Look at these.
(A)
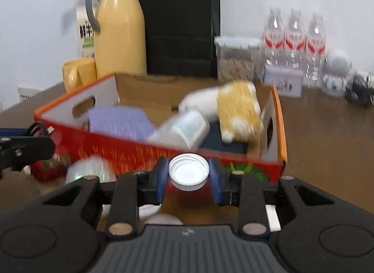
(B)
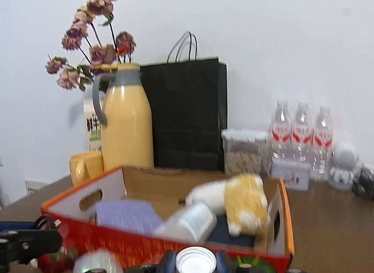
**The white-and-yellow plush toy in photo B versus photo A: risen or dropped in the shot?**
Dropped

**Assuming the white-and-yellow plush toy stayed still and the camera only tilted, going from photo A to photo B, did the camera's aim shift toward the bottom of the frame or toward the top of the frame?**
Toward the top of the frame

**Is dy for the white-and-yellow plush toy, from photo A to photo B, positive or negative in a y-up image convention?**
Negative

